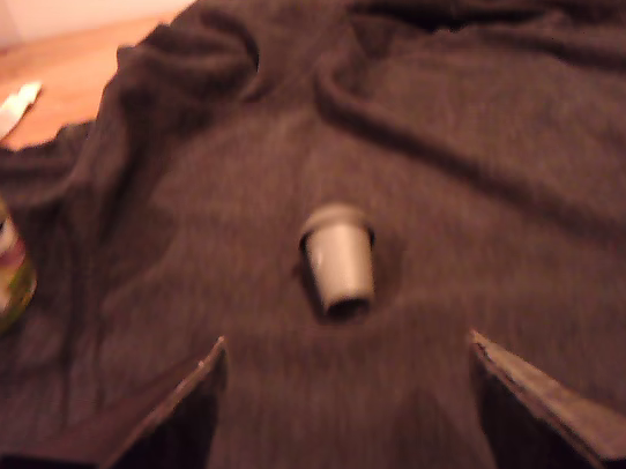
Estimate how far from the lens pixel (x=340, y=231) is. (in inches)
Approximately 8.8 in

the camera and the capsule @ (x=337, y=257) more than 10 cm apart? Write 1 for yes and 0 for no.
1

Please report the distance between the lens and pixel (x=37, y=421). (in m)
Approximately 0.202 m

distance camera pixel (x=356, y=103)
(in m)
Approximately 0.345 m

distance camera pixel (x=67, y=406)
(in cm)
Approximately 20.5 cm

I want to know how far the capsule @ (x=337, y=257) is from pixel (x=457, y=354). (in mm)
Approximately 61 mm

